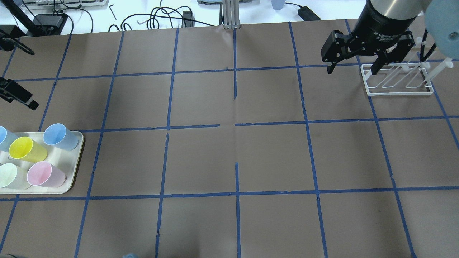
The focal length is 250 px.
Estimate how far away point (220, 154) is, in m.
0.84
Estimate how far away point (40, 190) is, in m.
0.82
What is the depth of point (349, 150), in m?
0.83
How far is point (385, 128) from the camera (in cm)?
84.6
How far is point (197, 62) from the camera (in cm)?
100.4
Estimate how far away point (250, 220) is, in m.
0.75
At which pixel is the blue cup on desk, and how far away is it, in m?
(277, 4), 1.176 m
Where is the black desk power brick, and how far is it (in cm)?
(304, 12), 115.9 cm
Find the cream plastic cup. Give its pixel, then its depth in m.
(12, 176), 0.773 m
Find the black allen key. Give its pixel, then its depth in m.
(111, 5), 1.290 m
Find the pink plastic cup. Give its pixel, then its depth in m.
(43, 173), 0.806 m
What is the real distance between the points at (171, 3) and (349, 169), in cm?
113.5
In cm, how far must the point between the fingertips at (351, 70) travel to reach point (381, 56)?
7.6
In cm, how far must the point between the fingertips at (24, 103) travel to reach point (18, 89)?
10.4
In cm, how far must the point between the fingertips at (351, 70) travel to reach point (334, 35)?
12.0
